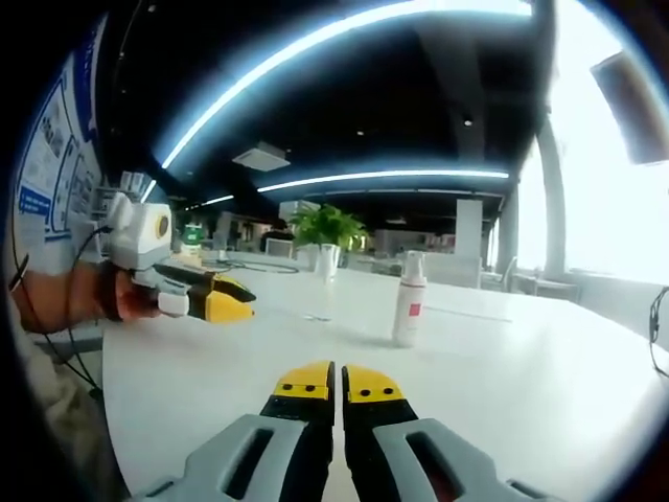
Operator: Pulled directly away from the camera, would the green plant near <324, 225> lead the way ahead of the bottle near <412, 282>? Answer in JSON.
Robot: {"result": "yes"}
Operator: Suppose a person claims the bottle near <412, 282> is farther from the lens than the green plant. Is that person wrong or right? Answer in JSON.
Robot: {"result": "wrong"}
